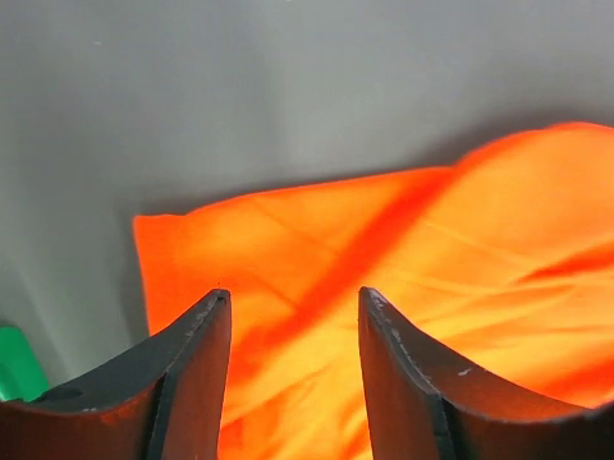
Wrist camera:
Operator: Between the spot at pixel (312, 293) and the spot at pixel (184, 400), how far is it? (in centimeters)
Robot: around 15.3 centimeters
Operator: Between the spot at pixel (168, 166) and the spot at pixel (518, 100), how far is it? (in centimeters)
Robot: around 17.4 centimeters
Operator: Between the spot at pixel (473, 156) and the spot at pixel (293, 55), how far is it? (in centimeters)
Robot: around 9.8 centimeters
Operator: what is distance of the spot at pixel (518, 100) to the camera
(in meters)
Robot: around 0.251 meters
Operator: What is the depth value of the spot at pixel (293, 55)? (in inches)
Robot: around 8.9 inches
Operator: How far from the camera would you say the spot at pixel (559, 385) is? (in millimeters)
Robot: around 293 millimeters
